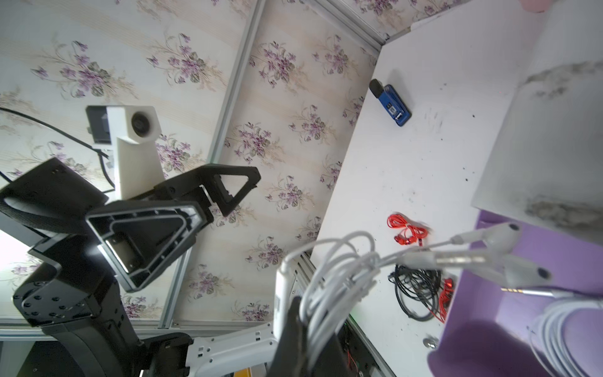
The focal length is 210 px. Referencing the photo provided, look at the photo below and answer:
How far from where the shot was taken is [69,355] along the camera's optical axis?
275 millimetres

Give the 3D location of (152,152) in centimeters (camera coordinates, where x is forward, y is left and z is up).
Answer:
(21.6, 15.5, 3.3)

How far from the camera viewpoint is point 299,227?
77.1cm

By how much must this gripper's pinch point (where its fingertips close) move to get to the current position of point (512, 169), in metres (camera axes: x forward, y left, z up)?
(0.037, -0.130, 0.061)

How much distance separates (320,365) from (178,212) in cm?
14.2

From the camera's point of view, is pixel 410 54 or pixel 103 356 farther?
pixel 410 54

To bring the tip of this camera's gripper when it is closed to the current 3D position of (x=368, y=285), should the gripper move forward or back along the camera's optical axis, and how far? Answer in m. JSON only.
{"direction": "back", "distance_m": 0.018}

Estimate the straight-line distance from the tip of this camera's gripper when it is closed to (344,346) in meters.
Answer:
0.48

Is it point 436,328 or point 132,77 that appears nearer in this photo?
point 436,328

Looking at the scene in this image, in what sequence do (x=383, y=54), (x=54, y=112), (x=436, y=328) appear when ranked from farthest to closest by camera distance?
(x=383, y=54) → (x=54, y=112) → (x=436, y=328)

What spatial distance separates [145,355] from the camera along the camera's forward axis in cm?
36.4

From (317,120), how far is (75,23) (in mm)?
614

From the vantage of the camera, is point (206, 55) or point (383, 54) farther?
point (383, 54)

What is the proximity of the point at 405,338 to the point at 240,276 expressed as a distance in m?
0.53

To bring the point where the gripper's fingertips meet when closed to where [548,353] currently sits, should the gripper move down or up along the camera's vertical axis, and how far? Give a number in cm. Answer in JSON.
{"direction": "down", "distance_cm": 6.0}

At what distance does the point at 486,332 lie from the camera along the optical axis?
179mm

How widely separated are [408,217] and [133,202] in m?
0.45

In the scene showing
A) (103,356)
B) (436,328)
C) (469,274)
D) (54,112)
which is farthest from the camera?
(54,112)

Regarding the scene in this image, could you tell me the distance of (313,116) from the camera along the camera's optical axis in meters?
0.71

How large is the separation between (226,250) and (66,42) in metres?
0.60

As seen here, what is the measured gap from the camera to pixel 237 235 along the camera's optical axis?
2.276ft

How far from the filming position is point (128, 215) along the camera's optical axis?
162 millimetres

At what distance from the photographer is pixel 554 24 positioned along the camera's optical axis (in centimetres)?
13.3

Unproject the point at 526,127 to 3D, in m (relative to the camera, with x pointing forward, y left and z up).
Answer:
(0.131, -0.138, 0.035)

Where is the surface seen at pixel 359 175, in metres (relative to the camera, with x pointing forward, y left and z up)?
(0.611, -0.163, 0.031)

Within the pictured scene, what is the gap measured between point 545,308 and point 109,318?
18.01 inches

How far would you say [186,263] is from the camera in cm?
62.2
